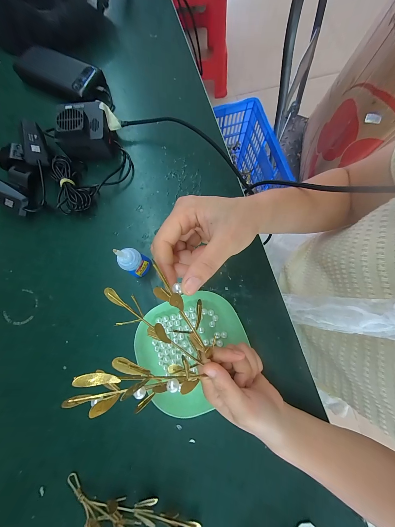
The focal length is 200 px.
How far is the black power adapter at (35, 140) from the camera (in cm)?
32.2
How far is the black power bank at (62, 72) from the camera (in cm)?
37.4
